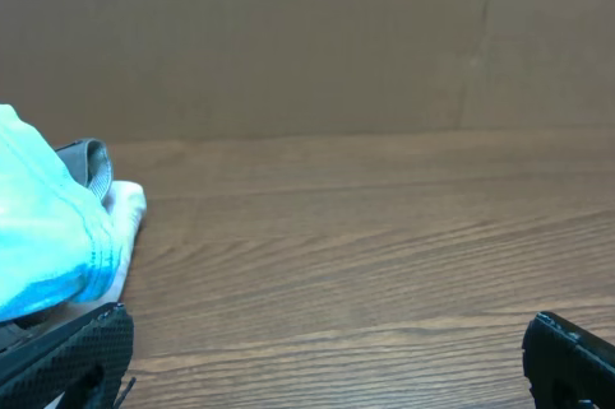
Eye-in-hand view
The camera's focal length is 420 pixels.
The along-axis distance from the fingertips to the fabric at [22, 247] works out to 0.096 metres.
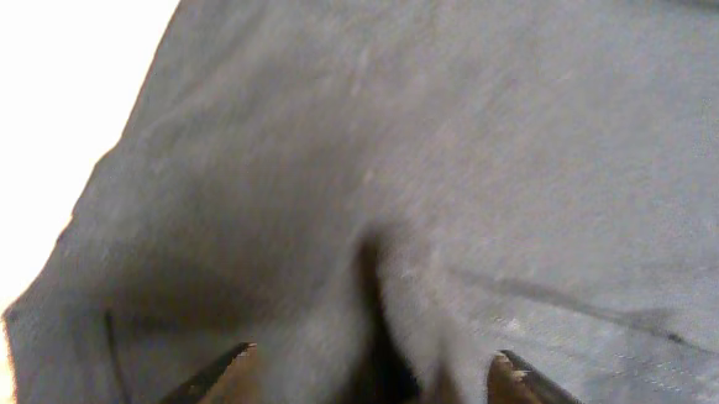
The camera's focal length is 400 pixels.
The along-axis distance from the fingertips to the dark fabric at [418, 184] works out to 0.071 metres.
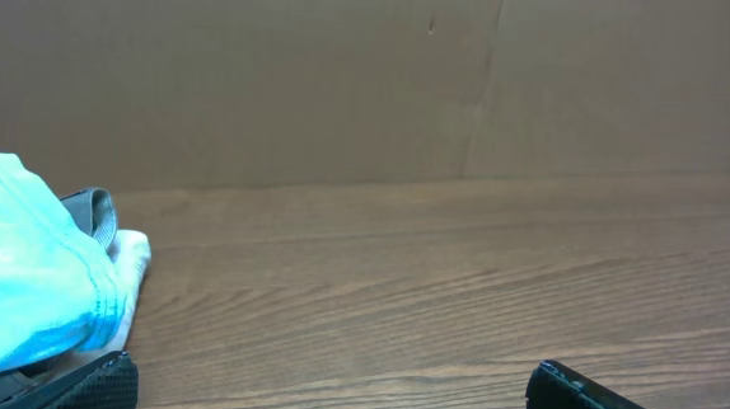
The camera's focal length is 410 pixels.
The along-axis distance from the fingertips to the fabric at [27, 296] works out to 0.096 metres.
